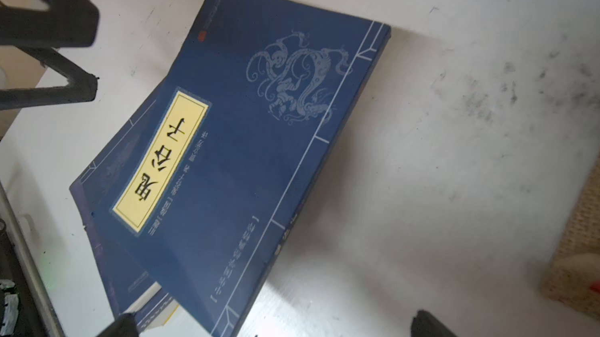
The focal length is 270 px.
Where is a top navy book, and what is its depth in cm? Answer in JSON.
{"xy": [242, 122], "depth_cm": 16.4}
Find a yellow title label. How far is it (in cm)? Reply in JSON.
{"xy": [137, 202], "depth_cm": 18.1}
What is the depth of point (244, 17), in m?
0.18
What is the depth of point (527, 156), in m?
0.15
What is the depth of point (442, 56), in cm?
18.0
